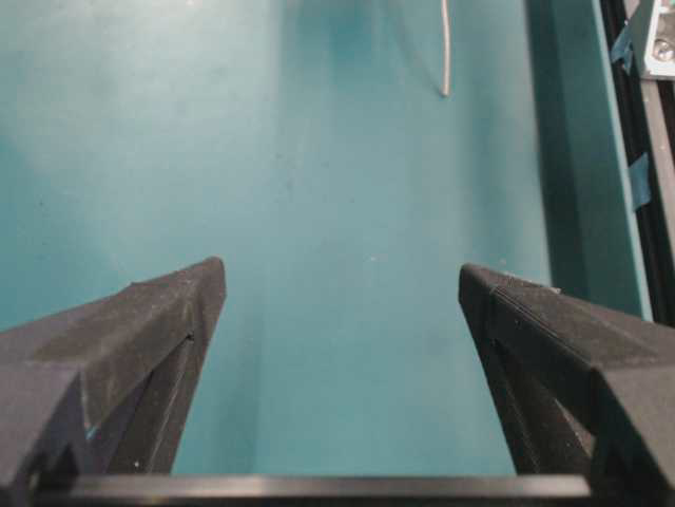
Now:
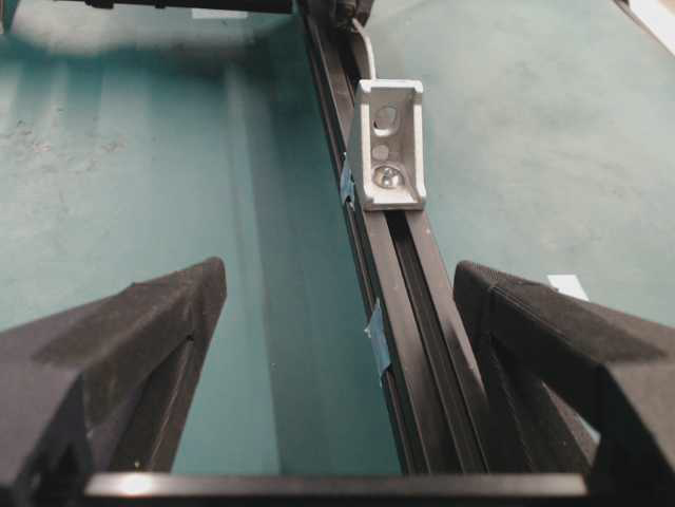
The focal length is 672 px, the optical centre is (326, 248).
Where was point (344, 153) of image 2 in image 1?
[623, 22]
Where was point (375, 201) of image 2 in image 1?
[652, 72]
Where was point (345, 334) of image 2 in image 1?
[598, 169]
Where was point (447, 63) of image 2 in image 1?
out of view
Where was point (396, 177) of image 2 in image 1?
[669, 52]
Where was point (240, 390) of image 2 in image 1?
[520, 203]
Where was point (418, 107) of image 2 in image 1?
out of view
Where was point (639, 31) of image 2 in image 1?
out of view
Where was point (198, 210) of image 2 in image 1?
[481, 50]
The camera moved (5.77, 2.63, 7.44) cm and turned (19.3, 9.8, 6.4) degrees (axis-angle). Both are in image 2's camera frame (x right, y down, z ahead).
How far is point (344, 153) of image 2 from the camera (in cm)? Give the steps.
Same point in image 1: (623, 22)
Lens distortion: small
Corrected for the turn = (623, 22) rotated by (-19.3, -9.8, -6.4) degrees = (469, 240)
Shift in x = 469 - 344 = 125 px
Pixels from centre = 469 - 326 = 143 px
Depth = (focal length * move right - pixels from centre * move ahead) / shift = (672 * 5.77 - 143 * 7.44) / 125 = (3877.44 - 1063.92) / 125 = 2813.52 / 125 = 22.5 cm
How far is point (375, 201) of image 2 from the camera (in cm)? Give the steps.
Same point in image 1: (652, 72)
Lens distortion: small
Corrected for the turn = (652, 72) rotated by (-19.3, -9.8, -6.4) degrees = (503, 280)
Shift in x = 503 - 375 = 128 px
Pixels from centre = 503 - 326 = 177 px
Depth = (focal length * move right - pixels from centre * move ahead) / shift = (672 * 5.77 - 177 * 7.44) / 128 = (3877.44 - 1316.88) / 128 = 2560.56 / 128 = 20.0 cm
